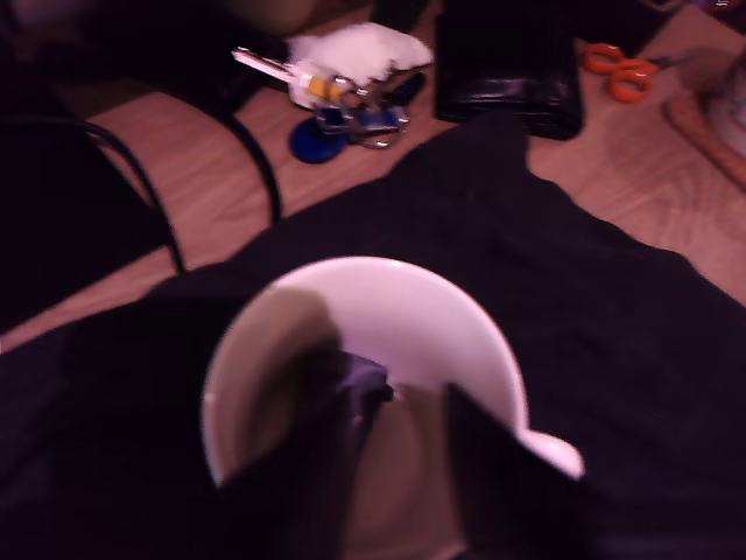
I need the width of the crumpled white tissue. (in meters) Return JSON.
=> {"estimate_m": 0.035}
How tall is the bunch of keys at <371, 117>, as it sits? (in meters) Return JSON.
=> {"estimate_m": 0.021}
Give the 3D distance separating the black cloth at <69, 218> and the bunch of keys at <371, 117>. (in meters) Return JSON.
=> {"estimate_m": 0.154}
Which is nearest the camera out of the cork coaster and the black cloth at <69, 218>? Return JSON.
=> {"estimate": "black cloth"}
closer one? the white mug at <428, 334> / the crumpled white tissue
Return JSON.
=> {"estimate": "white mug"}
